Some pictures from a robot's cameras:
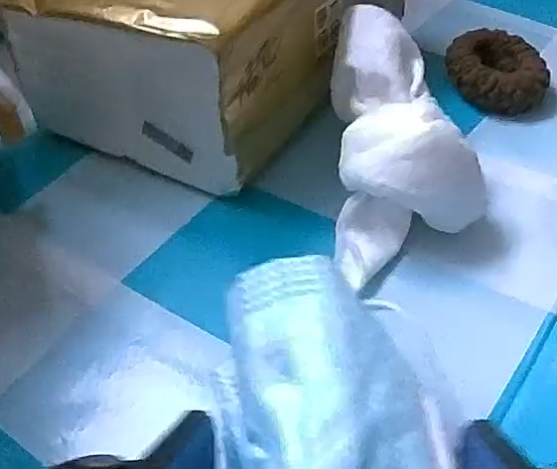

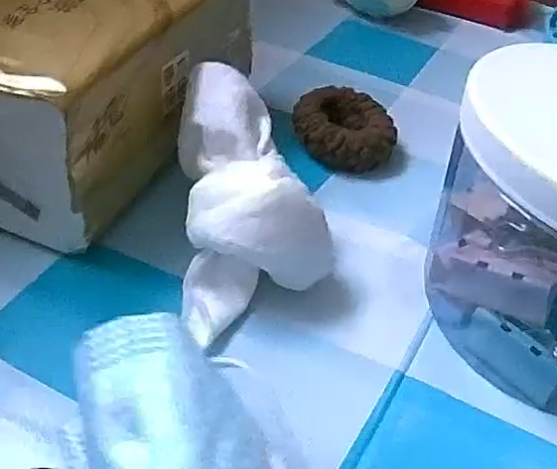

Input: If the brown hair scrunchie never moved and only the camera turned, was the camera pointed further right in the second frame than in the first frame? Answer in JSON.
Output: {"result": "yes"}
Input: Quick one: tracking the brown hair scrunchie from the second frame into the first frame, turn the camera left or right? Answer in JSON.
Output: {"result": "right"}
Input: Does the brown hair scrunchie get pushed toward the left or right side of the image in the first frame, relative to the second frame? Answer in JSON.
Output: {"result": "right"}
